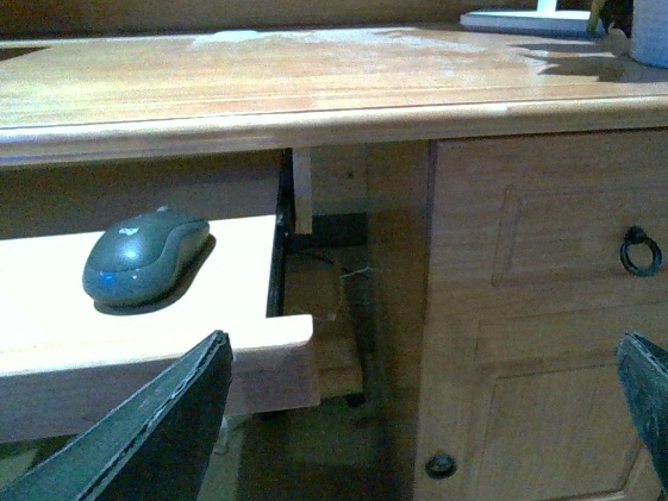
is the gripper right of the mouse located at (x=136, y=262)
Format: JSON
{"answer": true}

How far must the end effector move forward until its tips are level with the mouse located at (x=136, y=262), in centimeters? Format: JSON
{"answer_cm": 15.0}

